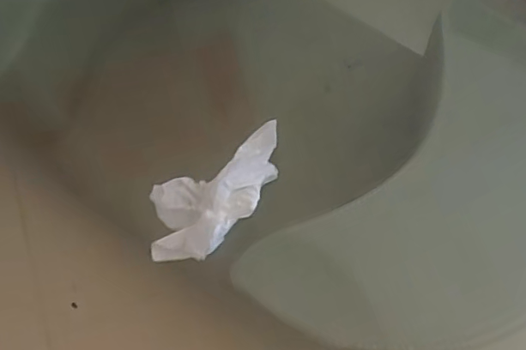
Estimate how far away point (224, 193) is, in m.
0.721
